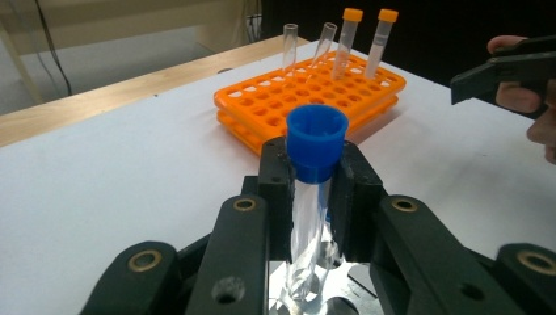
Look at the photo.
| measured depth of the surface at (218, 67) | 52.2 cm |
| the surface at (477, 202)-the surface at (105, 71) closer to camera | the surface at (477, 202) |
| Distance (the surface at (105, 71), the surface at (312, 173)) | 205.2 cm |
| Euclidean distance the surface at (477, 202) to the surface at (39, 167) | 45.0 cm |
